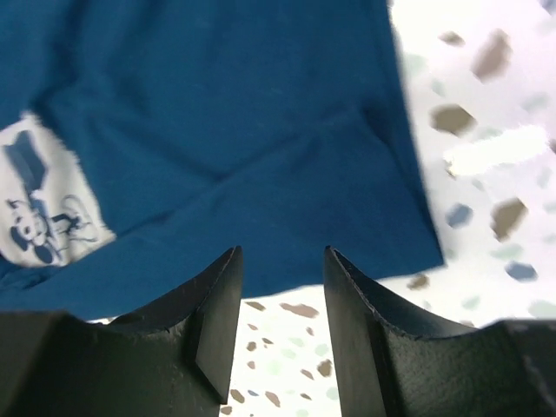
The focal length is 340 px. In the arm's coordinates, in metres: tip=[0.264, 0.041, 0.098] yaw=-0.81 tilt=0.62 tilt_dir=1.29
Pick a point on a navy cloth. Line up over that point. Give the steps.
Navy cloth: pixel (224, 123)
Spot straight below the gripper: (328, 198)
Gap right in the image ≈ -0.073 m
Gap up in the image ≈ 0.045 m
Image right, in the arm's axes = (cos(yaw), sin(yaw)) = (cos(-0.81), sin(-0.81)) = (0.689, -0.724)
Image up, in the arm's axes = (-sin(yaw), cos(yaw)) = (0.724, 0.689)
Move = gap right × image right + gap up × image up = -0.073 × (0.689, -0.724) + 0.045 × (0.724, 0.689) = (-0.018, 0.084) m
Target = tip + move = (0.264, 0.041) + (-0.018, 0.084) = (0.246, 0.125) m
Distance to move = √((-0.018)² + 0.084²) = 0.086 m
Already lined up (within 0.02 m)? 0.086 ≥ 0.02, so no
